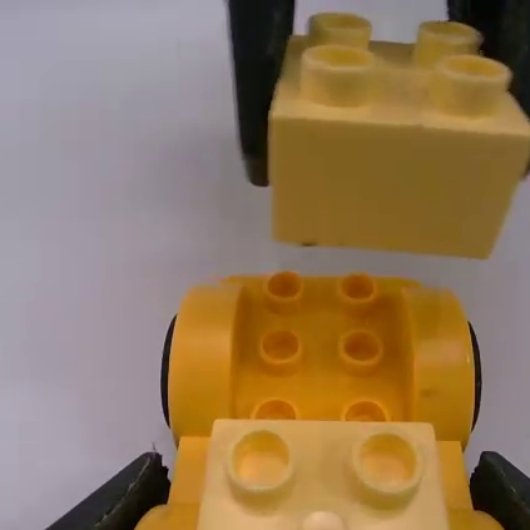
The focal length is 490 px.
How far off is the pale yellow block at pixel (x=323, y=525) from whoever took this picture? 2.3 inches
